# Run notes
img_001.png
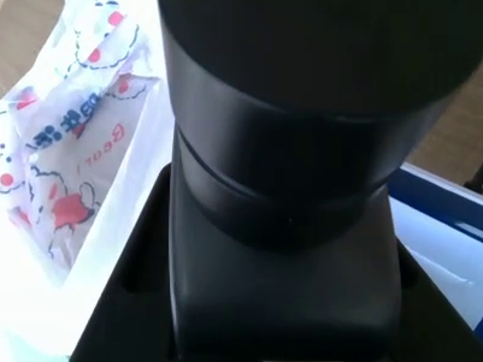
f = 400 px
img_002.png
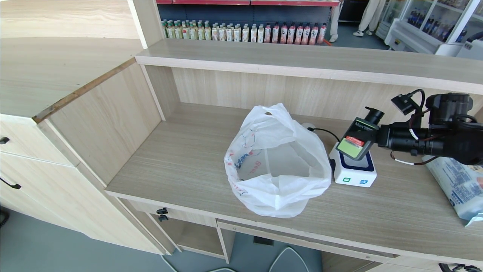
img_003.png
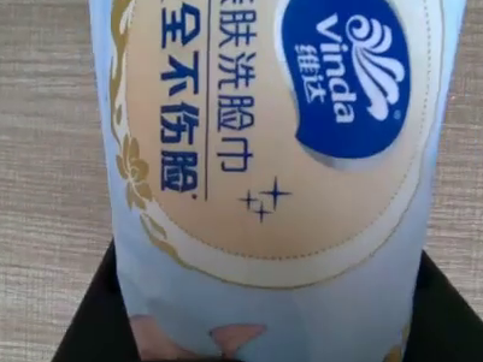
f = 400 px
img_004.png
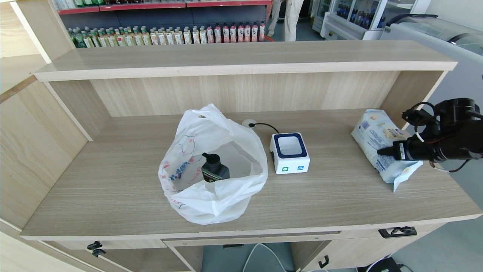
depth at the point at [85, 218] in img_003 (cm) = 16.0
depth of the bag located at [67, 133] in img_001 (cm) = 39.6
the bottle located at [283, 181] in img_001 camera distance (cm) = 4.9
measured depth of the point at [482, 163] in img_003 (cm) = 15.3
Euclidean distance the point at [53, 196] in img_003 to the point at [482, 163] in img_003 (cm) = 16.9
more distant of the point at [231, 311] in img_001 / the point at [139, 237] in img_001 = point at [139, 237] in img_001
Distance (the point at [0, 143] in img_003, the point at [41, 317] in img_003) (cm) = 7.7
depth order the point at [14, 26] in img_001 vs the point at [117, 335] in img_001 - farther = point at [14, 26] in img_001
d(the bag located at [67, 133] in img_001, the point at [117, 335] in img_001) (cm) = 36.8
